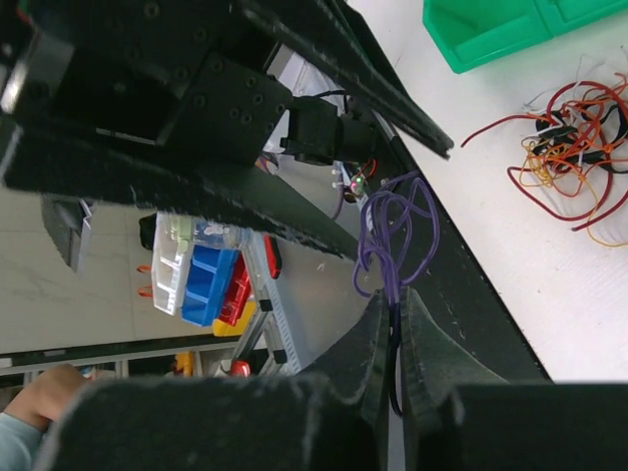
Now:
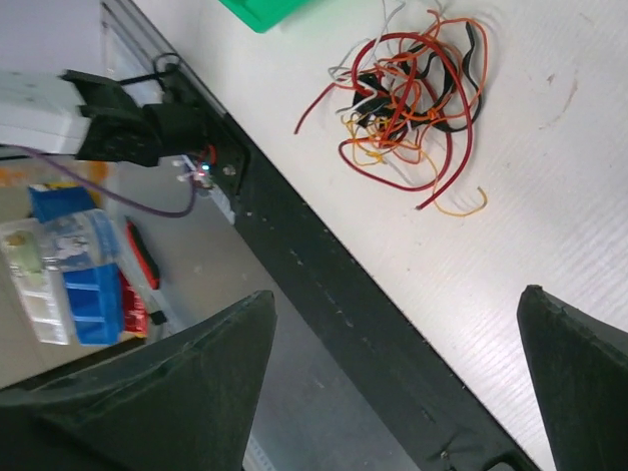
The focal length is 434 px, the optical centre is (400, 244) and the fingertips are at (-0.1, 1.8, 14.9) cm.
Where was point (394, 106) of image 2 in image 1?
[577, 136]
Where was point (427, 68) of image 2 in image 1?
[606, 116]
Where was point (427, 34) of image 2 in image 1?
[613, 90]
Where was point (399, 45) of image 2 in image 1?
[584, 95]
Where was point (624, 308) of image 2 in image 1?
out of view
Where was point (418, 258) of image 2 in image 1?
[551, 281]
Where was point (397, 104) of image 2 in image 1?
[580, 135]
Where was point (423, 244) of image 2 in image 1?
[560, 269]
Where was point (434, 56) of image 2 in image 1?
[614, 108]
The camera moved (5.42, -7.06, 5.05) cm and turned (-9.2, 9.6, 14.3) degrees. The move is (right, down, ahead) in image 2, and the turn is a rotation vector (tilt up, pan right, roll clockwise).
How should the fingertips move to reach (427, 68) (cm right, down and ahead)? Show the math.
Match in image 1: (606, 116)
Lens distortion: small
Corrected for the turn = (606, 116) rotated by (9.2, -9.6, -14.3) degrees = (488, 7)
Parallax in x = 488 − 427 = 61 px
Pixels from centre = 488 − 400 = 88 px
Depth = (focal length × move right − pixels from centre × move ahead) / parallax = (434 × 5.42 − 88 × 5.05) / 61 = (2352.28 − 444.4) / 61 = 1907.88 / 61 = 31.3 cm
Right of the camera = (x − centre x) × depth / focal length = (427 − 400) × 31.3 / 434 = 1.9 cm
Down from the camera = (y − centre y) × depth / focal length = (68 − 244) × 31.3 / 434 = -12.7 cm
Offset = (right, down, depth) − fingertips = (1.9, -12.7, 31.3) − (-0.1, 1.8, 14.9) = (2.0, -14.5, 16.4) cm
Would the fingertips close on that exact spot? no
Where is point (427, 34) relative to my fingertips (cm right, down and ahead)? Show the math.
Match in image 1: (613, 90)
Lens distortion: small
Corrected for the turn = (613, 90) rotated by (9.2, -9.6, -14.3) degrees = (490, -23)
Parallax in x = 490 − 427 = 63 px
Pixels from centre = 490 − 400 = 90 px
Depth = (focal length × move right − pixels from centre × move ahead) / parallax = (434 × 5.42 − 90 × 5.05) / 63 = (2352.28 − 454.5) / 63 = 1897.78 / 63 = 30.1 cm
Right of the camera = (x − centre x) × depth / focal length = (427 − 400) × 30.1 / 434 = 1.9 cm
Down from the camera = (y − centre y) × depth / focal length = (34 − 244) × 30.1 / 434 = -14.6 cm
Offset = (right, down, depth) − fingertips = (1.9, -14.6, 30.1) − (-0.1, 1.8, 14.9) = (2.0, -16.4, 15.2) cm
Would the fingertips close on that exact spot? no
